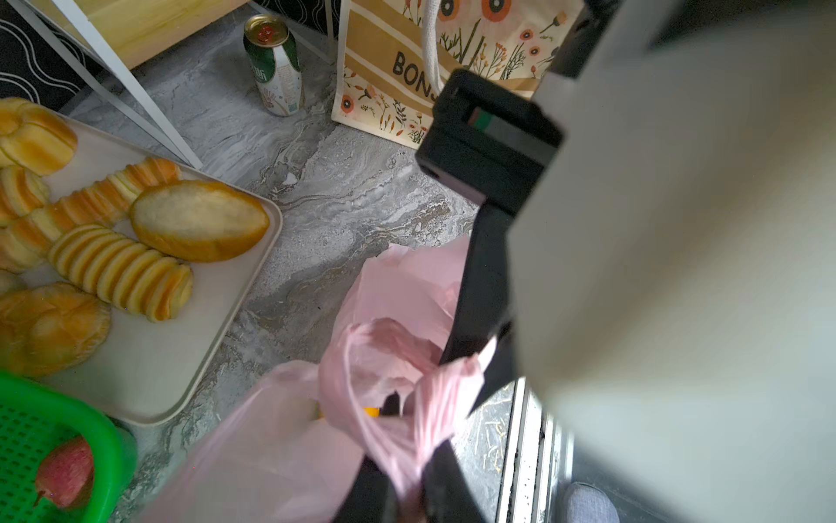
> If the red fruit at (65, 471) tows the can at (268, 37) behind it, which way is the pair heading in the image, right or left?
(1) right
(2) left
2
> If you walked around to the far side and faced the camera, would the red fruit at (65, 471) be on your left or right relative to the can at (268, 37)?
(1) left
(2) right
2
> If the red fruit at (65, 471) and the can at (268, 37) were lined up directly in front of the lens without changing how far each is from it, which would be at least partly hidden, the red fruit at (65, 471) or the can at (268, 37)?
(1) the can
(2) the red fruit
1
